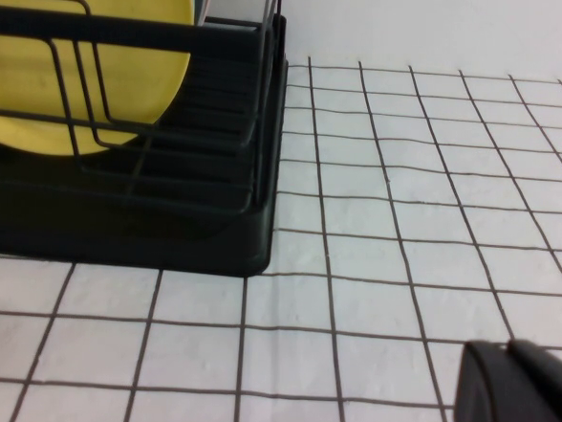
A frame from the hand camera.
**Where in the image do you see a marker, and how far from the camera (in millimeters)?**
I don't see any marker in this image.

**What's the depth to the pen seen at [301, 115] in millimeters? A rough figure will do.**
The camera can't see the pen from here.

